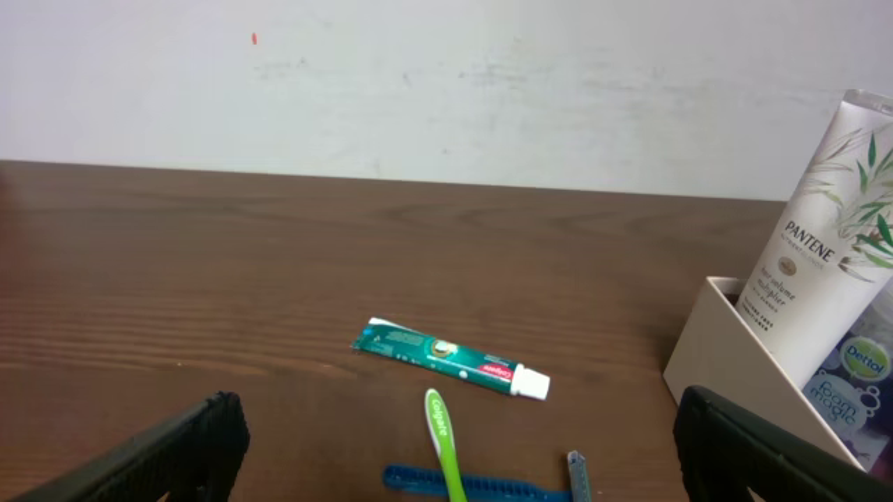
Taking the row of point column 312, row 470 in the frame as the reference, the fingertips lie above it.
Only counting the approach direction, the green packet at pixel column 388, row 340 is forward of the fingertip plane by 8 inches.
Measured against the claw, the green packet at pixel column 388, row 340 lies left.
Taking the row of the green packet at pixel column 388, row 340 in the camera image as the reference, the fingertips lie below it.
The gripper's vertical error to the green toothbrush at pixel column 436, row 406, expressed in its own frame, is 5 inches down.
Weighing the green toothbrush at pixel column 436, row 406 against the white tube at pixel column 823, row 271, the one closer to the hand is the green toothbrush.
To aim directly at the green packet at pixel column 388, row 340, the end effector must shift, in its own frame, down.
